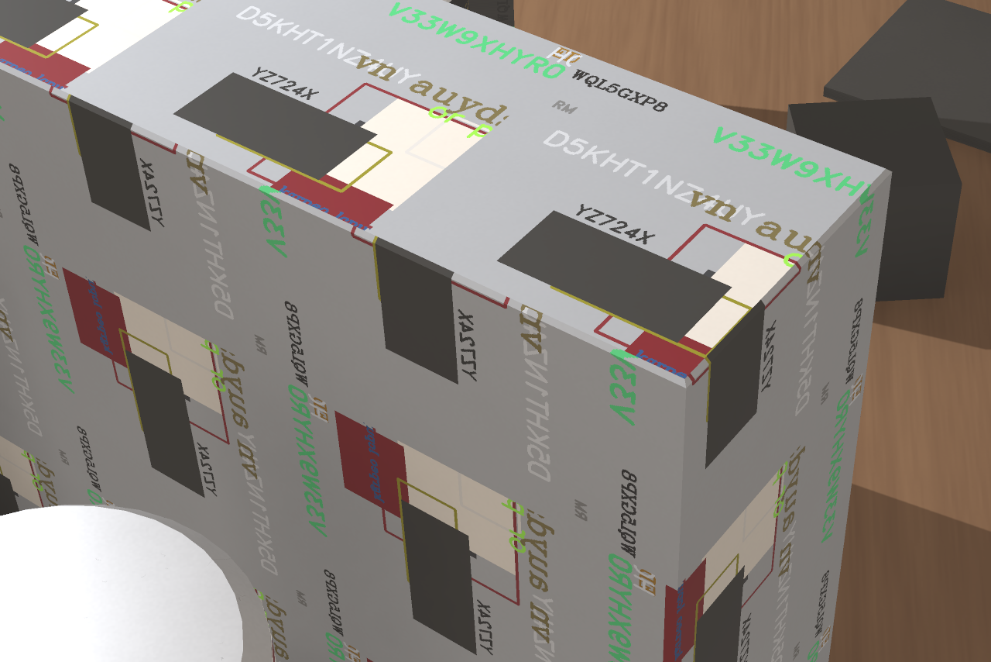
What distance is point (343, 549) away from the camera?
359 millimetres

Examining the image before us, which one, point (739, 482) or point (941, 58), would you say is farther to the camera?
point (941, 58)

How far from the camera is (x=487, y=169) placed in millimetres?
308

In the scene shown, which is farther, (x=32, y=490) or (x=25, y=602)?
(x=32, y=490)

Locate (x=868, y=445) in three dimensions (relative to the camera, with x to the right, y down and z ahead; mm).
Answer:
(94, 29, 476)

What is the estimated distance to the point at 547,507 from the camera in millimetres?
309

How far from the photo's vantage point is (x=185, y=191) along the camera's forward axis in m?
0.322

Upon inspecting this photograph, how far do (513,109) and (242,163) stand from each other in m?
0.047

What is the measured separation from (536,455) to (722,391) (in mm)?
36

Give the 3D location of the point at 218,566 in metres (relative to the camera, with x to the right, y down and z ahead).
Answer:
(-0.045, 0.038, 0.309)

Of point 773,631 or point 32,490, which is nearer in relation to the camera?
point 773,631

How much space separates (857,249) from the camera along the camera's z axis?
0.306 m

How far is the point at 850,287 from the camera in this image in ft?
1.019

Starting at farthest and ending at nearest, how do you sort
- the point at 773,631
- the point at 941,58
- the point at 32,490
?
the point at 941,58 > the point at 32,490 > the point at 773,631

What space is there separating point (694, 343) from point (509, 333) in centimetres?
3.0

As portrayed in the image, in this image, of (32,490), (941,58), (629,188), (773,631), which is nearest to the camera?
(629,188)

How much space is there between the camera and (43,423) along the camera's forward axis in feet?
1.347

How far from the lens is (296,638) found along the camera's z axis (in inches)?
15.50

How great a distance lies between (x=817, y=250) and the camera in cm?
29.1

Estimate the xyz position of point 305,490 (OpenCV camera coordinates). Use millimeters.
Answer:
(-36, 30, 355)

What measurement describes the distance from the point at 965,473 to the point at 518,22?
9.32 inches

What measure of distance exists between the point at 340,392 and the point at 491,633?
0.053m

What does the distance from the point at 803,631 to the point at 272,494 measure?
0.106 m
